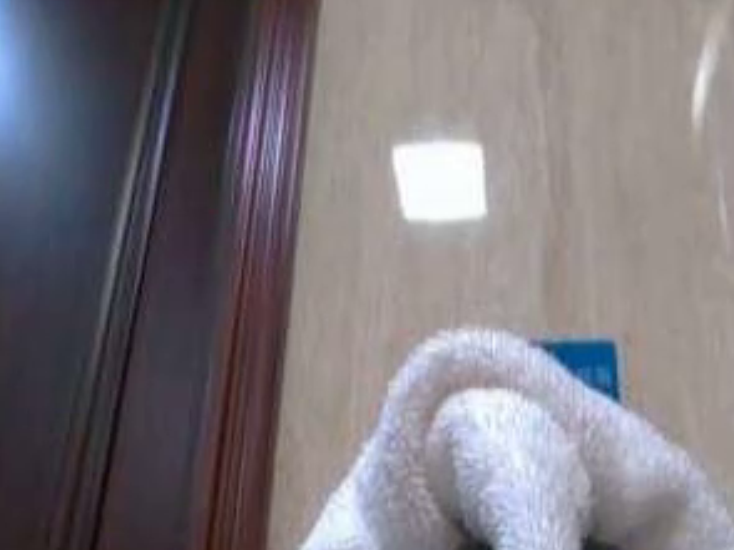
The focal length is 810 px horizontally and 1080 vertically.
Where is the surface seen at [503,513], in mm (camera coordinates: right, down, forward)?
(31, 40, 175)

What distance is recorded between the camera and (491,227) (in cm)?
69.6

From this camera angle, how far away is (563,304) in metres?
0.65

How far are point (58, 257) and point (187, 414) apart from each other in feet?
0.68

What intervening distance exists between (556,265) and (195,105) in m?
0.45

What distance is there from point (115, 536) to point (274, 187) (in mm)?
264

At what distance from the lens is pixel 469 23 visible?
0.79 metres

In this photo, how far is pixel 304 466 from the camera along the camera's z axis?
63.1cm

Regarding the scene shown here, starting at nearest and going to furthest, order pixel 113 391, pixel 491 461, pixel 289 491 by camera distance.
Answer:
pixel 491 461, pixel 289 491, pixel 113 391

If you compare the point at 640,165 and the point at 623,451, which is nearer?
the point at 623,451

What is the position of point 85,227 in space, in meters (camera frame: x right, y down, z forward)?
(-0.281, -0.036, 0.875)

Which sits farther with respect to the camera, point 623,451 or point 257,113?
point 257,113

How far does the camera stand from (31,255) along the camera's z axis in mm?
869

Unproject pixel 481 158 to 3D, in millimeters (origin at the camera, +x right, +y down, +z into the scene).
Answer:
(106, -80, 726)

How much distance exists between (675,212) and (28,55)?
2.408 ft

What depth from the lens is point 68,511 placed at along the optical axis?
74.8cm

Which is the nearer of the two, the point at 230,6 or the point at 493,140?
the point at 493,140

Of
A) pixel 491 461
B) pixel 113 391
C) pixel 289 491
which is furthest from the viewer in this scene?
pixel 113 391

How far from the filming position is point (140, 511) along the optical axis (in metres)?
0.74

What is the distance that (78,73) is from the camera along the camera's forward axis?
37.99 inches

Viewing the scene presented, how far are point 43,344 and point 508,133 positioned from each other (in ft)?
1.54

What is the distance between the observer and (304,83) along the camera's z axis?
2.541 feet

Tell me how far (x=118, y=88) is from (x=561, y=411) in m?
0.84
